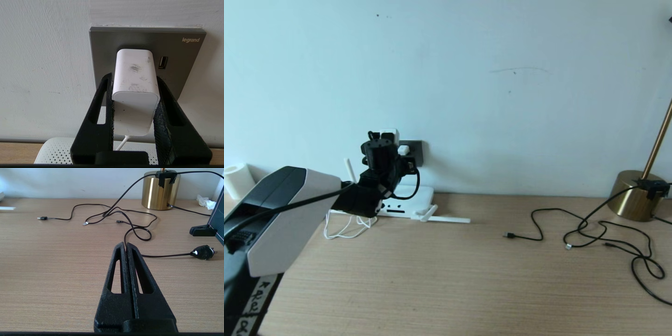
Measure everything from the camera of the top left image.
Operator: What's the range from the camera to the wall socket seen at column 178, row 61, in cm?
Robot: 12.3
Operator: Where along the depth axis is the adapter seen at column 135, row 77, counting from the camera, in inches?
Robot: 3.9
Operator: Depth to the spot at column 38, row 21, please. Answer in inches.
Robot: 4.6
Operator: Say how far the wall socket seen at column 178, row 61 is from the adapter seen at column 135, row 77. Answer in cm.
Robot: 4.8
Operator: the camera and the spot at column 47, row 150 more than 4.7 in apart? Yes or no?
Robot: Yes.
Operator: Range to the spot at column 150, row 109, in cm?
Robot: 10.1
